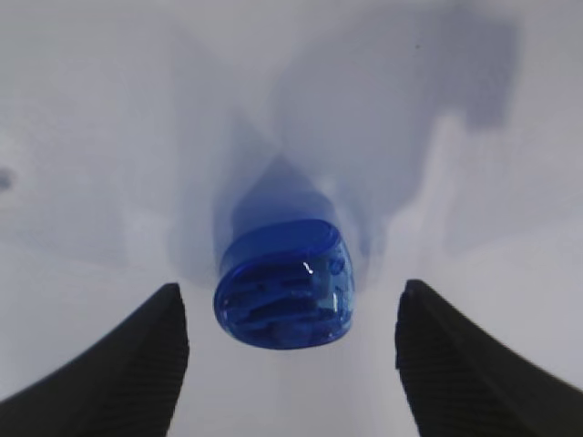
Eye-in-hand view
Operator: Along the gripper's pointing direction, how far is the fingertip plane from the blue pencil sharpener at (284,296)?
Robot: about 0.7 centimeters
